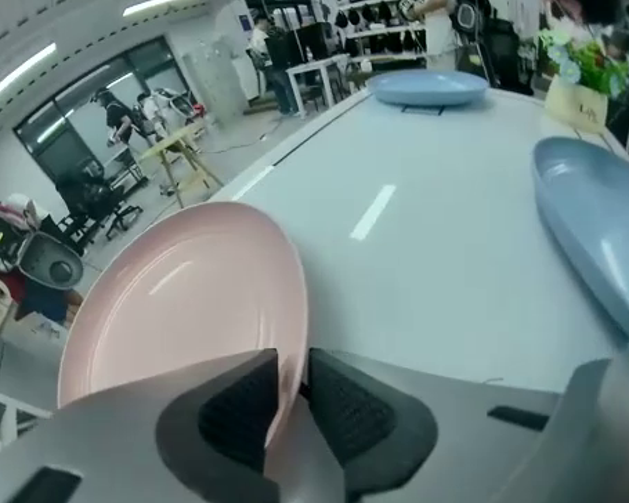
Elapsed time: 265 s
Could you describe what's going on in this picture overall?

A gripper with dark-padded jaws is at the edge of a pink plate beside a pale, shiny table. Blue dishes and a pot of flowers sit on the table. Behind it is a busy, brightly lit workspace with desks, shelves, chairs and a few people.

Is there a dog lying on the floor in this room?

No, no dog is visible.

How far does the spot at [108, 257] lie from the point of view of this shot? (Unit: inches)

73.0

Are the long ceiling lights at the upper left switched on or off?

They are switched on.

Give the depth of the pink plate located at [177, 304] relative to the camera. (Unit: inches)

6.4

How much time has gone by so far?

265 seconds

